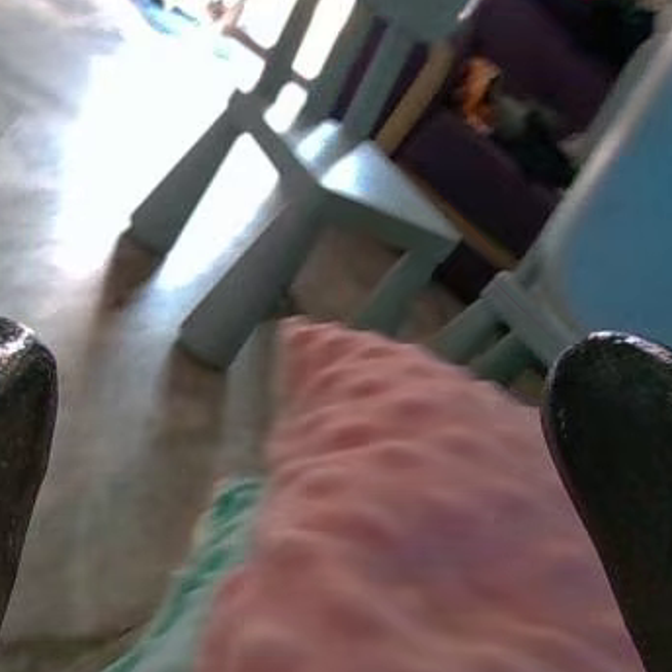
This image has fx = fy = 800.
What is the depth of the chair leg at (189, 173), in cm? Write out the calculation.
Real size ≈ 24.0 cm
Opposite edges: (142, 245), (230, 113)
Size in the image = √((230 − 142)² + (245 − 113)²) = 159 px
Distance from the camera = focal length × real size / size in the image = 800 × 24.0 / 159 = 120.8 cm
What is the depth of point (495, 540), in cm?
16.9
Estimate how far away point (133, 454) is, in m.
0.846
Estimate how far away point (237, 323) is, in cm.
102.2
